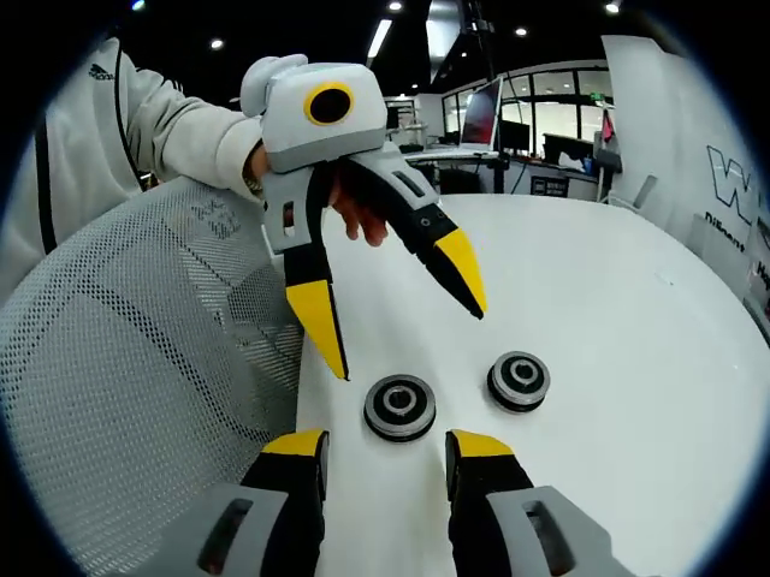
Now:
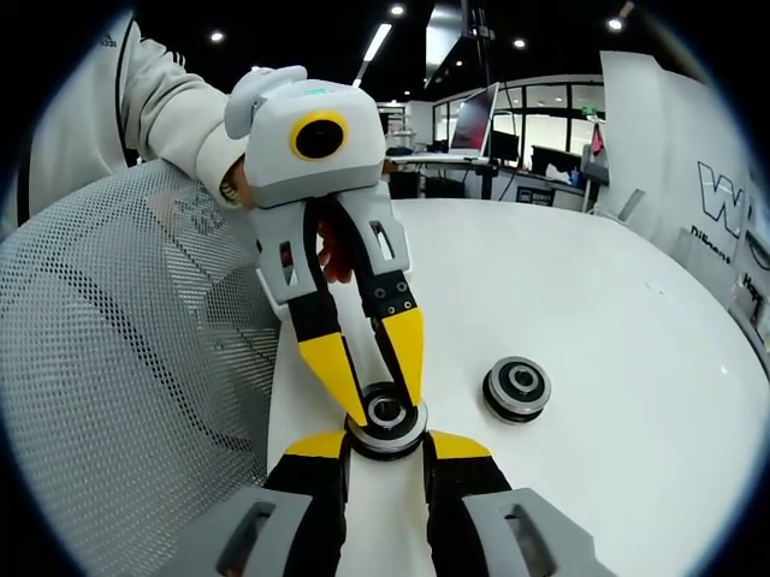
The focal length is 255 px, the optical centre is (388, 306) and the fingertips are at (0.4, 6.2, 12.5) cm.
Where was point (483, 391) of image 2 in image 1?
[487, 383]
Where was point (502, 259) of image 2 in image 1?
[511, 253]
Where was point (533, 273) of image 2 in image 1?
[541, 267]
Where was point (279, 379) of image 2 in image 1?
[305, 374]
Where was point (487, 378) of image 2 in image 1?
[491, 371]
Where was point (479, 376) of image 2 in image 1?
[483, 370]
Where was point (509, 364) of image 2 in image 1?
[511, 359]
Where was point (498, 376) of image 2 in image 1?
[501, 370]
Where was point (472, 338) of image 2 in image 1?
[478, 333]
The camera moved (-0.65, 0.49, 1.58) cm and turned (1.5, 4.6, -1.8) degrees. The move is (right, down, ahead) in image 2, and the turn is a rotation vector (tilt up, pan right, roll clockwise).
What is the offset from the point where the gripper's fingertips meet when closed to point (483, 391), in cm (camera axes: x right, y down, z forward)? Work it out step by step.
In image 1: (487, 383)
Lens distortion: small
With the camera's turn undone = (487, 383) rotated by (-1.5, -4.6, 1.8) degrees = (462, 391)
Shift in x = 462 - 483 = -21 px
Pixels from centre = 462 - 388 = 74 px
Depth = (focal length * move right - pixels from centre * move ahead) / shift = (255 * (-0.65) - 74 * 1.58) / (-21) = (-165.75 - 116.92) / (-21) = -282.67 / (-21) = 13.5 cm
Right of the camera ~ 5.5 cm
Down from the camera ~ 4.9 cm
From the fingertips = (right, down, depth) - fingertips = (5.5, 4.9, 13.5) - (0.4, 6.2, 12.5) = (5.1, -1.3, 1.0) cm
Would closing now pinch that exact spot? no
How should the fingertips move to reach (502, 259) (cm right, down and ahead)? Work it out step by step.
In image 1: (511, 253)
Lens distortion: too large to triangulate
Estimated depth ~ 28.9 cm
Right of the camera ~ 14.0 cm
Down from the camera ~ -5.9 cm
From the fingertips = (right, down, depth) - fingertips = (14.0, -5.9, 28.9) - (0.4, 6.2, 12.5) = (13.6, -12.1, 16.4) cm
Would closing now pinch that exact spot? no
